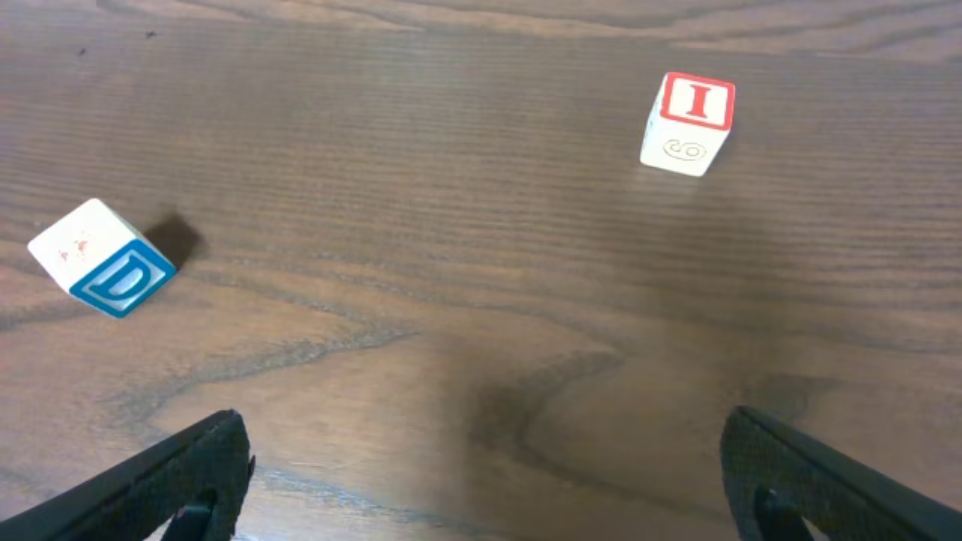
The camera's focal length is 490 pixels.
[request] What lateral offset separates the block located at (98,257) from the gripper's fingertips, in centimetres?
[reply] left: 14.1 centimetres
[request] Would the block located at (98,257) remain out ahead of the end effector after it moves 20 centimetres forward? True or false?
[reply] false
